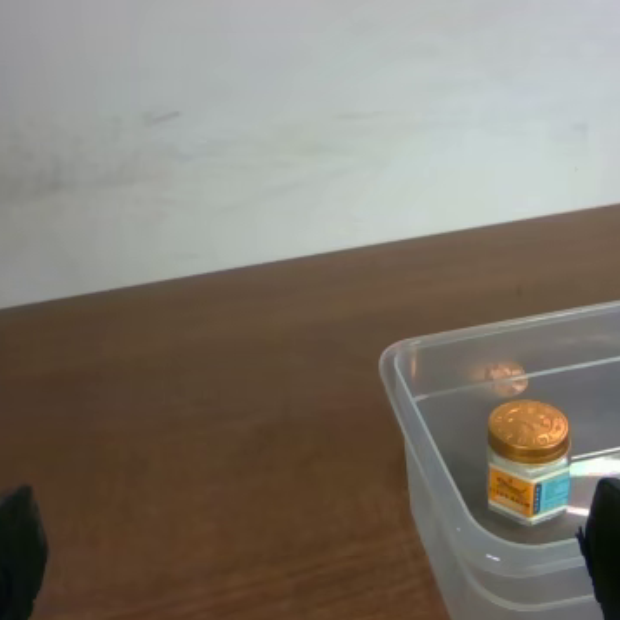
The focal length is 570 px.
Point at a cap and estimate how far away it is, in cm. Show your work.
Location: (528, 424)
Endpoints: (488, 431), (568, 431)
Size in pixels = 568 - 488 = 80 px
Real size ≈ 3.8 cm
Depth = focal length * real size / size in pixels = 570 * 3.8 / 80 = 27.1 cm
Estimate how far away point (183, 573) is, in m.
0.294
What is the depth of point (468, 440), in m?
0.308
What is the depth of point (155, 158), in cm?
56.4
